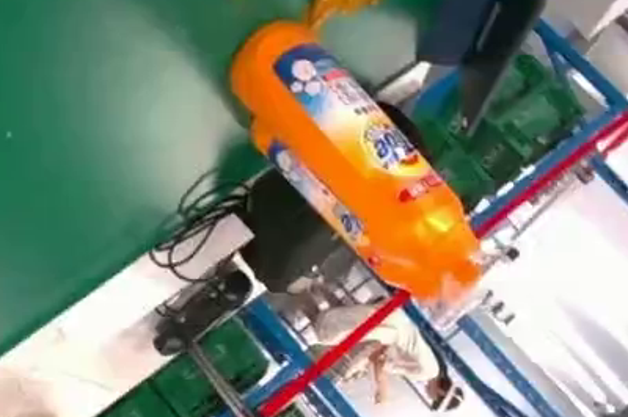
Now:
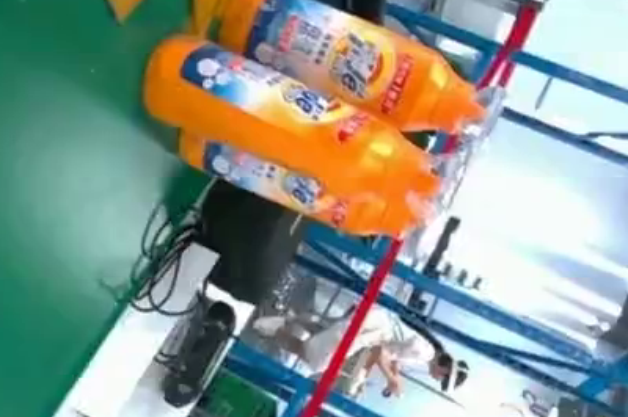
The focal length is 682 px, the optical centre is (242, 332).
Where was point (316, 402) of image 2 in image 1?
[305, 378]
